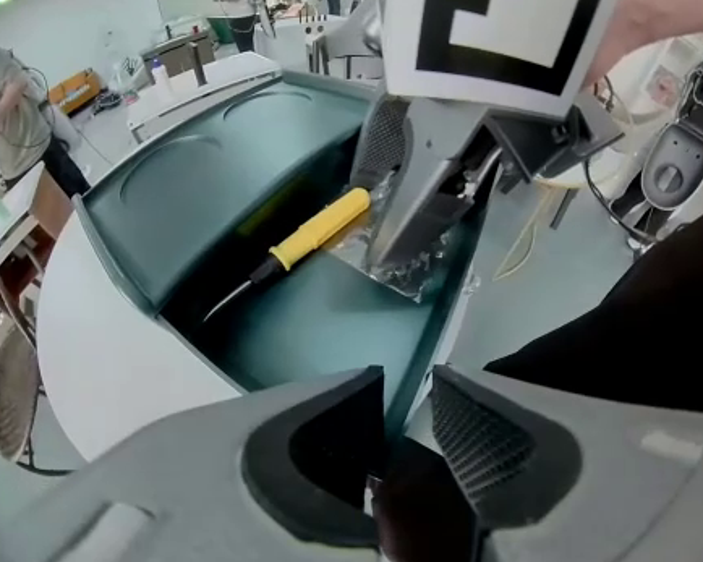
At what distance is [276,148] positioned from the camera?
0.536ft

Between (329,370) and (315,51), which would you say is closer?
(329,370)

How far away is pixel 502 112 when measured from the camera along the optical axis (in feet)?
0.186

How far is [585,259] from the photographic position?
917mm

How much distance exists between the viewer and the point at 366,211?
7.50 inches

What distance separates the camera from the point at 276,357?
0.158m

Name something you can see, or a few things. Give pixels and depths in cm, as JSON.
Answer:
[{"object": "box", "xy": [413, 340], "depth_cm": 16.0}, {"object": "screwdriver", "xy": [295, 250], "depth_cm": 17.4}]

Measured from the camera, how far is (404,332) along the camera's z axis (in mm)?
163

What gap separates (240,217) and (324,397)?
0.104 metres

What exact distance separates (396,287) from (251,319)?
4.03 inches

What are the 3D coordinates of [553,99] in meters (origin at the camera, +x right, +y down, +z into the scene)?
(0.063, -0.059, 0.048)

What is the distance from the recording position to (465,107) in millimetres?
63

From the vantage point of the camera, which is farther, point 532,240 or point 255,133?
point 532,240

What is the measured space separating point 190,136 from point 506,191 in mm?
1382

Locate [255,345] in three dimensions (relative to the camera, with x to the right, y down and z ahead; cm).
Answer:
(-6.3, 4.3, 16.1)

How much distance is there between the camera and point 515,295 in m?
0.882

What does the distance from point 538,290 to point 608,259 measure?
62.1 centimetres

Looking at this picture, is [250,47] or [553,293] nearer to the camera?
[553,293]
